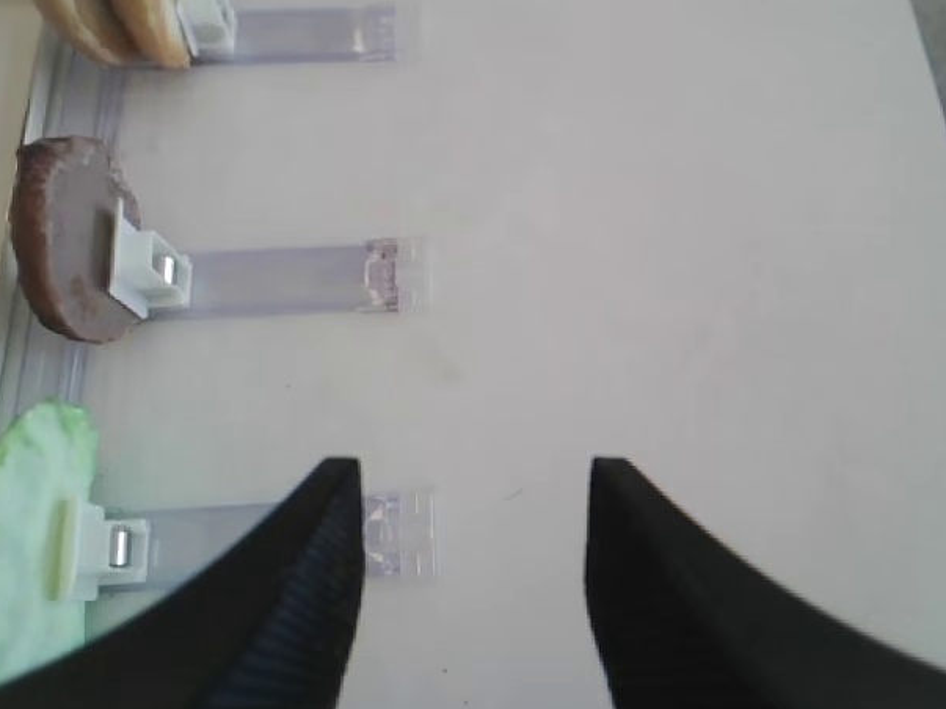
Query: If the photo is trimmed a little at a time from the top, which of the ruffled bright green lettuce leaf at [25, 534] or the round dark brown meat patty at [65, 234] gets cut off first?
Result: The round dark brown meat patty
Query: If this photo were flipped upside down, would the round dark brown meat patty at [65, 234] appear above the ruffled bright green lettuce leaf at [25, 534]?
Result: No
